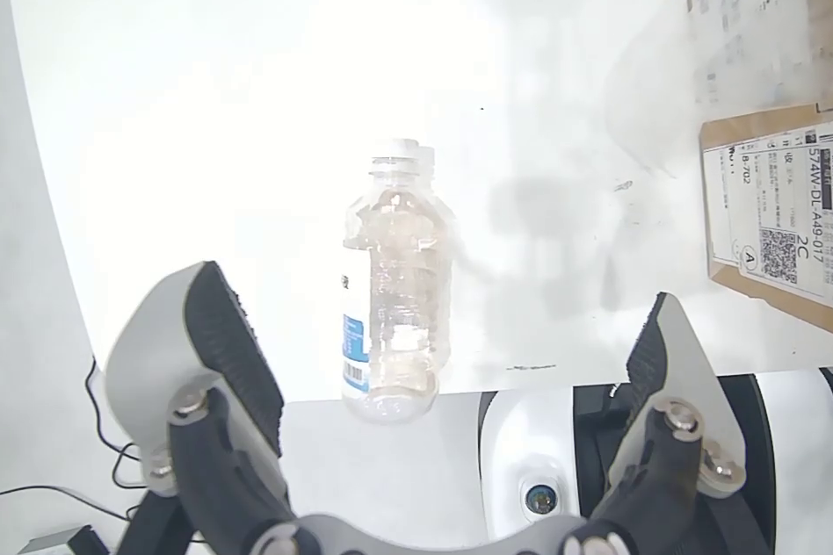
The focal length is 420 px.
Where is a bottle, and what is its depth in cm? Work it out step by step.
Position in the image: (394, 248)
Edge pixels: (388, 421), (401, 140)
Size in the image = √((401 - 388)² + (421 - 140)²) = 281 px
Real size ≈ 18.8 cm
Distance from the camera = focal length × real size / size in the image = 420 × 18.8 / 281 = 28.1 cm
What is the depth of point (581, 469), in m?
0.65
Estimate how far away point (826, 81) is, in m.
0.18
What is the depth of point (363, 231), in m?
0.26
